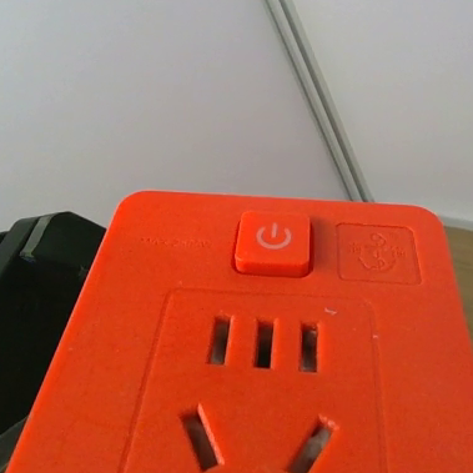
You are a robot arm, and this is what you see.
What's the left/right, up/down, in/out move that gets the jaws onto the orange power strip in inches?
right by 0.0, up by 1.1 and back by 0.9
